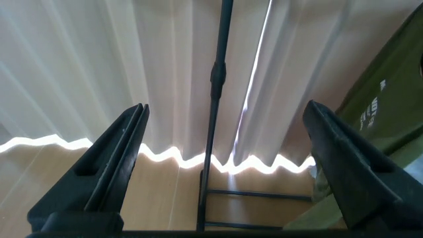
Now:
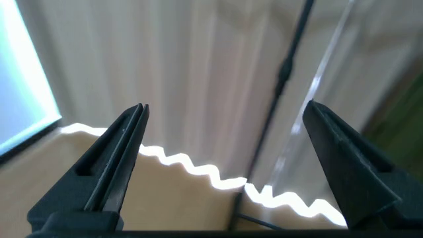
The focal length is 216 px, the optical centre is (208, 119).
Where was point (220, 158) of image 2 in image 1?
[180, 141]
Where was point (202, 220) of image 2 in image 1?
[176, 203]
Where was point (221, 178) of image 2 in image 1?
[184, 159]
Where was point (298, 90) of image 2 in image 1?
[241, 71]
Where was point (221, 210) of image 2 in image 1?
[192, 188]
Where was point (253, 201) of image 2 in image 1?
[218, 171]
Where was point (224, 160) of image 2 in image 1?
[184, 143]
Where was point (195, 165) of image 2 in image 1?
[155, 153]
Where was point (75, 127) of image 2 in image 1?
[13, 142]
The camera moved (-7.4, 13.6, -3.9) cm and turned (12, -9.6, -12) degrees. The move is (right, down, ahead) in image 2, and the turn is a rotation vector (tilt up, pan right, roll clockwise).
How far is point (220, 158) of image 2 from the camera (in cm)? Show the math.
Match in image 1: (180, 141)
Lens distortion: small
Without the rotation = (180, 141) rotated by (-12, 9.6, 12) degrees = (207, 185)
Parallax in y = 185 − 158 = 27 px
Pixels from centre = 185 − 119 = 66 px
Depth = (focal length × move down − pixels from centre × move ahead) / parallax = (216 × 13.6 − 66 × (-3.9)) / 27 = (2937.6 − (-257.4)) / 27 = 3195 / 27 = 118.3 cm
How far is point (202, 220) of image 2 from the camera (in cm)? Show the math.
Match in image 1: (176, 203)
Lens distortion: small
Without the rotation = (176, 203) rotated by (-12, 9.6, 12) degrees = (188, 252)
Parallax in y = 252 − 220 = 32 px
Pixels from centre = 252 − 119 = 133 px
Depth = (focal length × move down − pixels from centre × move ahead) / parallax = (216 × 13.6 − 133 × (-3.9)) / 32 = (2937.6 − (-518.7)) / 32 = 3456.3 / 32 = 108.0 cm
